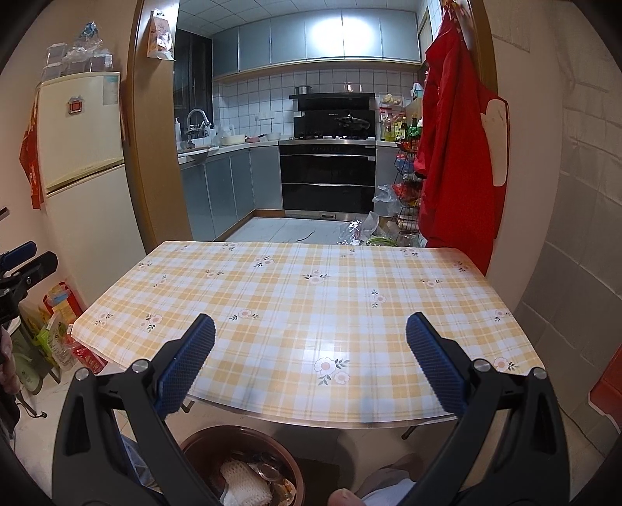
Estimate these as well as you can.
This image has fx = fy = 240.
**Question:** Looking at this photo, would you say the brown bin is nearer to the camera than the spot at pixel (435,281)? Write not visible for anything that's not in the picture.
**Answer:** Yep

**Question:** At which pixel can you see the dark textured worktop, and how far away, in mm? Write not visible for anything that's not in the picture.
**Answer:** not visible

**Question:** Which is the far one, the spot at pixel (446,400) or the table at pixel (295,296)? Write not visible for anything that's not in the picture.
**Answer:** Looks like the table at pixel (295,296).

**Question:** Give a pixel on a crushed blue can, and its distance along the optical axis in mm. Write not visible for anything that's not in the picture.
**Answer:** not visible

